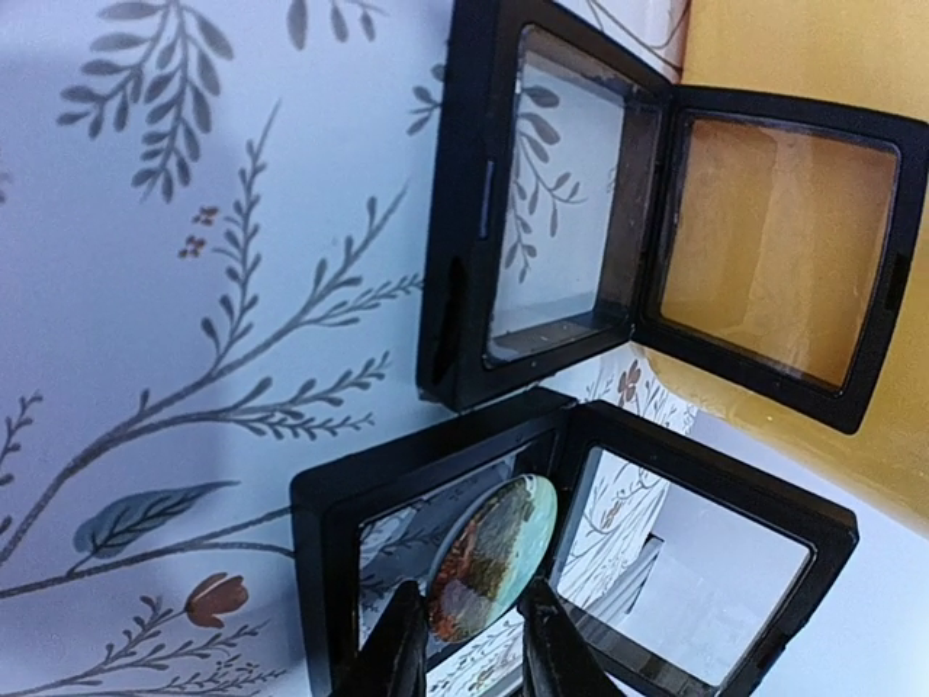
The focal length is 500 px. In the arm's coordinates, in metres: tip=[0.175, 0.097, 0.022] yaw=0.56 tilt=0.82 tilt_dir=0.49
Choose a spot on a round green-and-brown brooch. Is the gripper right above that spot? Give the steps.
Round green-and-brown brooch: pixel (494, 558)
Spot straight below the gripper: (466, 594)
Error right in the picture: about 0.008 m
Error up in the picture: about 0.006 m
Picture right, in the arm's axes = (cos(yaw), sin(yaw)) = (cos(0.56), sin(0.56)) = (0.847, 0.531)
Picture up, in the arm's axes = (-sin(yaw), cos(yaw)) = (-0.531, 0.847)
Move = error right * picture right + error up * picture up = 0.008 * (0.847, 0.531) + 0.006 * (-0.531, 0.847) = (0.004, 0.009) m
Target = tip + move = (0.175, 0.097) + (0.004, 0.009) = (0.179, 0.106) m
Length of the move = sqrt(0.004^2 + 0.009^2) = 0.010 m
Lined up (within 0.02 m)? 0.010 < 0.02, so yes
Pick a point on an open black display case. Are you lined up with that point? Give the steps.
Open black display case: pixel (336, 495)
Spot straight below the gripper: (466, 594)
Error right in the picture: about -0.018 m
Error up in the picture: about 0.039 m
Picture right, in the arm's axes = (cos(yaw), sin(yaw)) = (cos(0.56), sin(0.56)) = (0.847, 0.531)
Picture up, in the arm's axes = (-sin(yaw), cos(yaw)) = (-0.531, 0.847)
Move = error right * picture right + error up * picture up = -0.018 * (0.847, 0.531) + 0.039 * (-0.531, 0.847) = (-0.036, 0.023) m
Target = tip + move = (0.175, 0.097) + (-0.036, 0.023) = (0.139, 0.120) m
Length of the move = sqrt((-0.036)^2 + 0.023^2) = 0.043 m
Lined up (within 0.02 m)? 0.043 >= 0.02, so no
